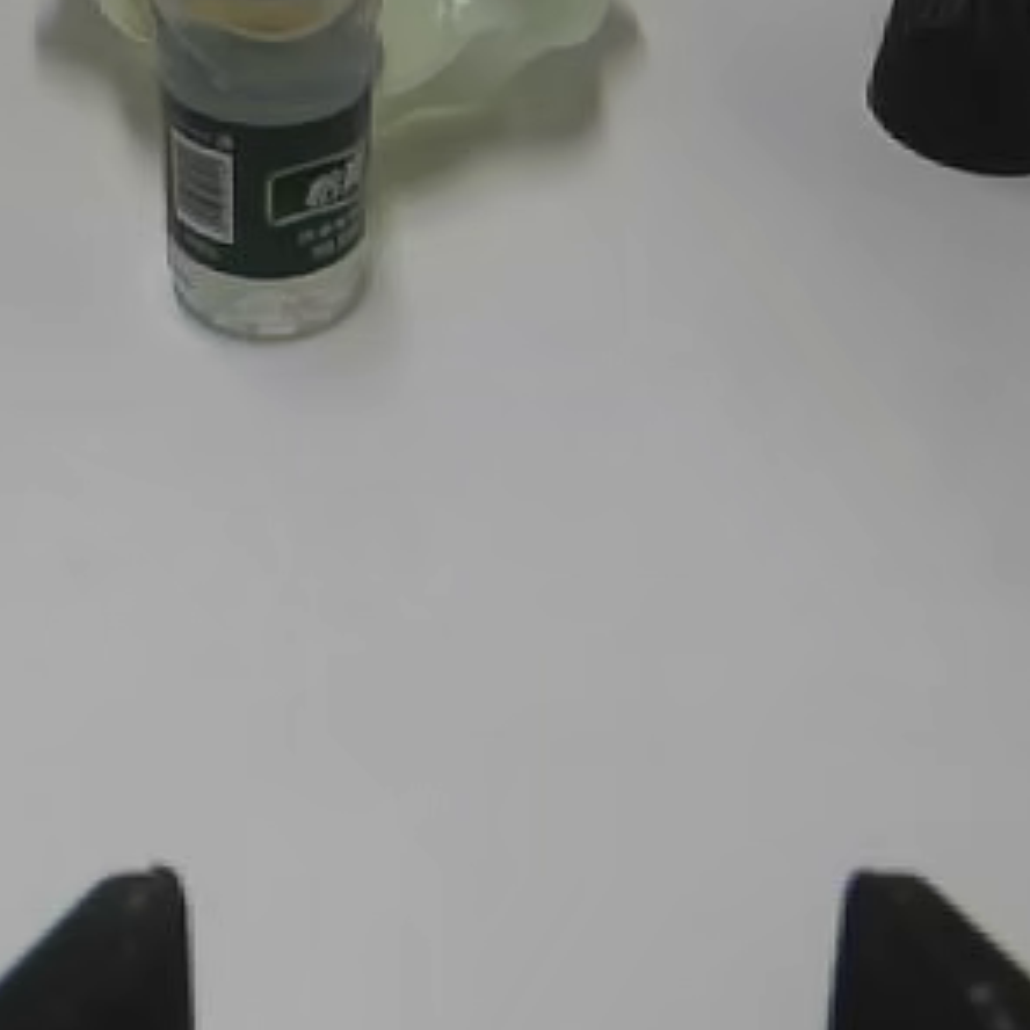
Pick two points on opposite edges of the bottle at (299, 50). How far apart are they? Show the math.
Real span ≈ 5.7 cm
Edge pixels: (158, 50), (377, 50)
Apparent span = 377 - 158 = 219 px
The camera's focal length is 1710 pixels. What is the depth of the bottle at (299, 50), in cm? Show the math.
Depth = focal length · real span / apparent span = 1710 · 5.7 / 219 = 44.5 cm
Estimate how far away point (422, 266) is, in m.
0.53
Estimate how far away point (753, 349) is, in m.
0.52
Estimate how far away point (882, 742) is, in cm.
42.5
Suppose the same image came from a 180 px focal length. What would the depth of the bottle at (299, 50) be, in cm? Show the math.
Depth = focal length · real span / apparent span = 180 · 5.7 / 219 = 4.7 cm
